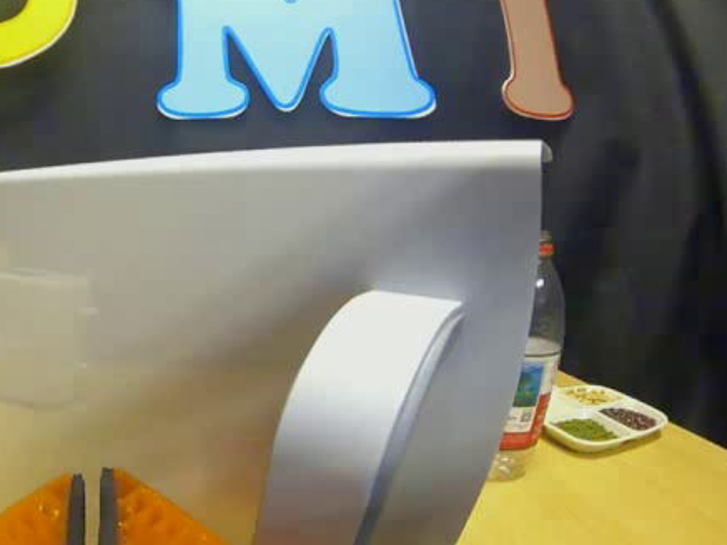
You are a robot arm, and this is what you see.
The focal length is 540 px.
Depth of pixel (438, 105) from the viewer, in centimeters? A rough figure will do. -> 69 cm.
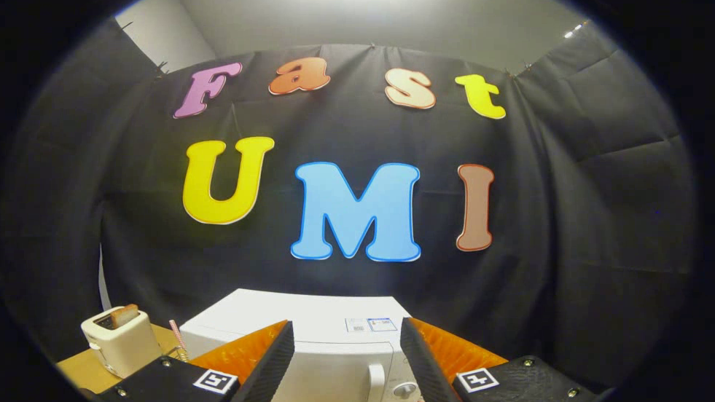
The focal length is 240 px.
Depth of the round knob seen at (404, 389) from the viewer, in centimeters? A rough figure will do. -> 24 cm.
